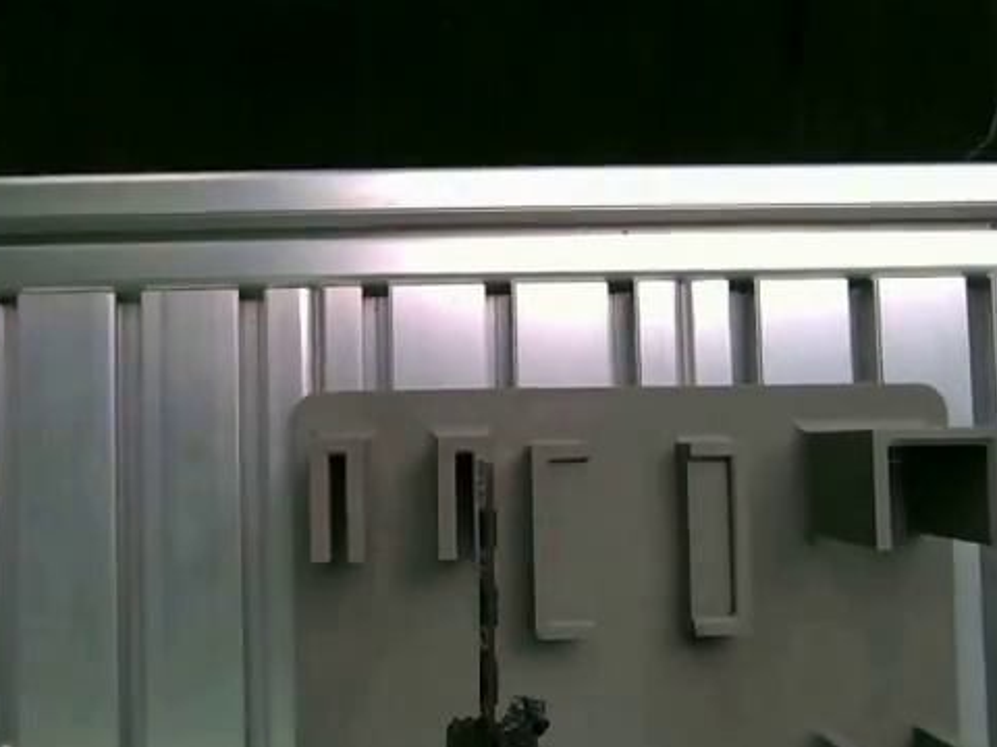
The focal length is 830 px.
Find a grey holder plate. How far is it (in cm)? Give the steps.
Pixel: (725, 577)
Endpoints: (298, 639), (952, 639)
Size in the image = 952 - 298 = 654 px
Physical size ≈ 20.5 cm
Distance from the camera = focal length * physical size / size in the image = 830 * 20.5 / 654 = 26.0 cm
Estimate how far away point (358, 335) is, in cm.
26.3
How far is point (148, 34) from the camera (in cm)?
103.1
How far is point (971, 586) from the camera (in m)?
0.26
